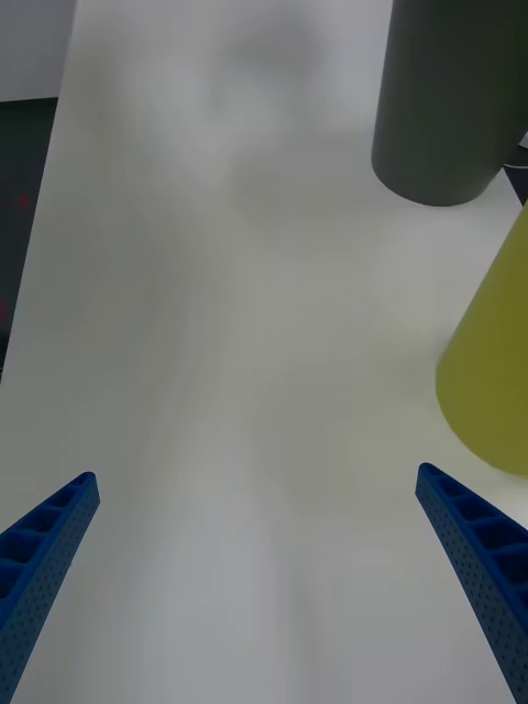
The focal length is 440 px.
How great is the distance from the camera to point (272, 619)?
13.14 inches

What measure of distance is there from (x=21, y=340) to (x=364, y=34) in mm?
737

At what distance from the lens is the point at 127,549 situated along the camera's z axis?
13.88 inches

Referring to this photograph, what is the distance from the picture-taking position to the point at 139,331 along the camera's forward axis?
0.45m

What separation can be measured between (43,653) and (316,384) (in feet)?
1.02

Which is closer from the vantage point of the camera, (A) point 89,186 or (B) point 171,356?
(B) point 171,356

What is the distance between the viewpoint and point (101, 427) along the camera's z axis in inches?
15.73

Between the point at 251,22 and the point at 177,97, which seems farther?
the point at 251,22

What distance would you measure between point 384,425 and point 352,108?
0.49 metres

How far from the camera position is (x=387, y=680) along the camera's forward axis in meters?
0.32

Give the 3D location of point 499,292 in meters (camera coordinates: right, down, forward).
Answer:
(0.165, -0.044, 0.294)

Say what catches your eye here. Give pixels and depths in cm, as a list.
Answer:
- gray bin (444, 99): 41.7 cm

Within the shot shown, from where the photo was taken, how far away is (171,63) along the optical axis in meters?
0.69

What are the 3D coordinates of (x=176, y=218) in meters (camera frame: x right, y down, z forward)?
(-0.101, -0.168, 0.528)

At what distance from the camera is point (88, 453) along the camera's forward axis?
0.39 meters

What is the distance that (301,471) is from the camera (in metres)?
0.39

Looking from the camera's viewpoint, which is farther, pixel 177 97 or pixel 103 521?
pixel 177 97

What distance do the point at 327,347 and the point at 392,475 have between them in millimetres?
140
